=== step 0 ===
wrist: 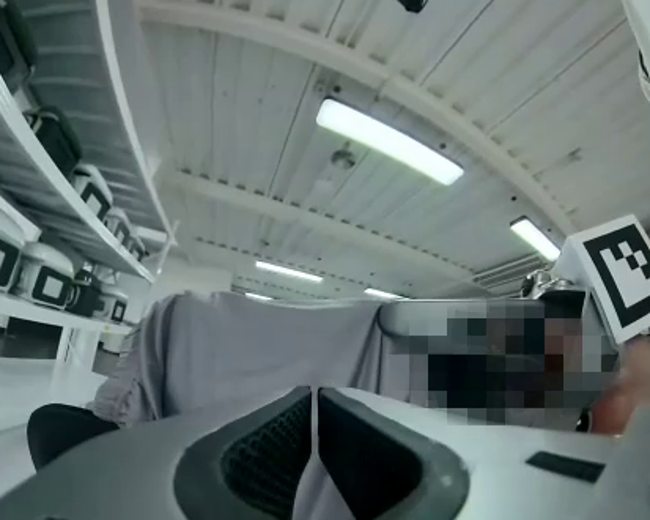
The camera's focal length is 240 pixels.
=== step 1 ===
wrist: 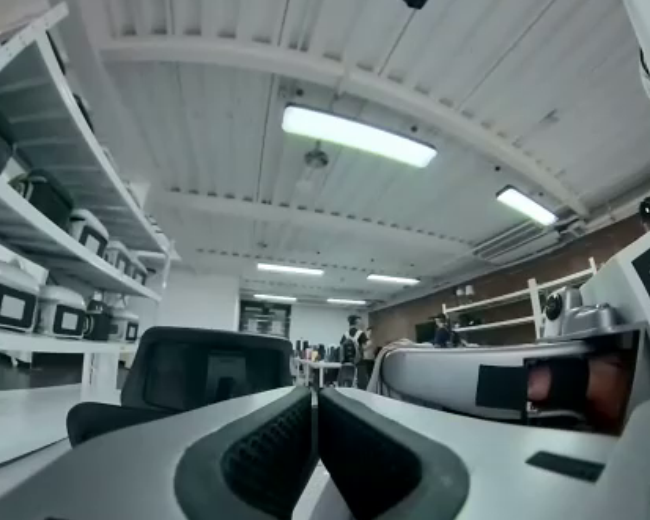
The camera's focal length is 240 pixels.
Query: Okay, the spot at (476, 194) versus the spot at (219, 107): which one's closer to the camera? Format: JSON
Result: {"result": "spot at (219, 107)"}
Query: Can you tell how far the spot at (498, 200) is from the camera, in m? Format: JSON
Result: {"result_m": 2.77}
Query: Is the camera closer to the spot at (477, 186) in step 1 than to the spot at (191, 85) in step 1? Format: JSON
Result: {"result": false}
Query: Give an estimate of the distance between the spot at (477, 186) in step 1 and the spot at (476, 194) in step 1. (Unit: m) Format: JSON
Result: {"result_m": 0.17}
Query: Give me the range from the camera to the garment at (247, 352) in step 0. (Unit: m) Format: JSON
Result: {"result_m": 0.21}
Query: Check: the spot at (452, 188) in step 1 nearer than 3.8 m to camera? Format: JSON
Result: {"result": true}
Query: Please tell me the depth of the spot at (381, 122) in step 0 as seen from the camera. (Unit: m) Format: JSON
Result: {"result_m": 1.44}
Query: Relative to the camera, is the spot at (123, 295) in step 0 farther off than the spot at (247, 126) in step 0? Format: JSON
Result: {"result": false}
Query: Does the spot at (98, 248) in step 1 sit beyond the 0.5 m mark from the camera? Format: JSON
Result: {"result": true}
